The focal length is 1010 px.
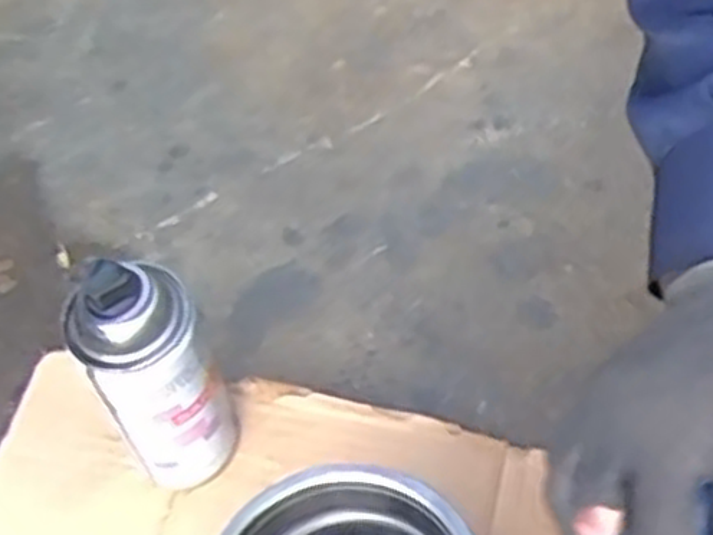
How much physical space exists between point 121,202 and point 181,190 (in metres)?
0.04

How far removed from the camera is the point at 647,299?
601mm

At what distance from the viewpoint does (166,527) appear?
53.5 centimetres

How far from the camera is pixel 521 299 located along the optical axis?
0.61 meters

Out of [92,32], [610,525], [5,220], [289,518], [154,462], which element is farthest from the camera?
[92,32]

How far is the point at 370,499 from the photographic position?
1.305 ft

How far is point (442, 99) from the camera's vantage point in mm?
714

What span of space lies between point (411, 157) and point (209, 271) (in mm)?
158

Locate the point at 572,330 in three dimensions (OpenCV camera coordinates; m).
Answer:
(0.127, 0.037, 0.594)

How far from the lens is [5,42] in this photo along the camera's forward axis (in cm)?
83.8

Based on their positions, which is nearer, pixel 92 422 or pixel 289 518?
pixel 289 518

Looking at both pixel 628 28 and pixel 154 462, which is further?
pixel 628 28

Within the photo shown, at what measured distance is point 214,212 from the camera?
0.68 m

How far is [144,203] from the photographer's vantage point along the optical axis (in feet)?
2.30

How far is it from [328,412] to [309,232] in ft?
0.47

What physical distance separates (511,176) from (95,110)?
321 mm

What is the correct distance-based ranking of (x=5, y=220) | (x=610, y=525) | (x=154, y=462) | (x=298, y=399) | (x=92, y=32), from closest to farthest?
(x=610, y=525) < (x=154, y=462) < (x=298, y=399) < (x=5, y=220) < (x=92, y=32)

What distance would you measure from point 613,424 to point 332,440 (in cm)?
25.7

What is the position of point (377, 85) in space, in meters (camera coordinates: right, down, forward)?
(0.015, -0.133, 0.736)

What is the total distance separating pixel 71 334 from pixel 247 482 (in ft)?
0.48

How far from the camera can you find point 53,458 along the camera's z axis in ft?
1.85

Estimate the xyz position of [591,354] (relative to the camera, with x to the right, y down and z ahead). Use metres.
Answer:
(0.134, 0.050, 0.574)

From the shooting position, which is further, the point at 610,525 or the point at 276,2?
the point at 276,2
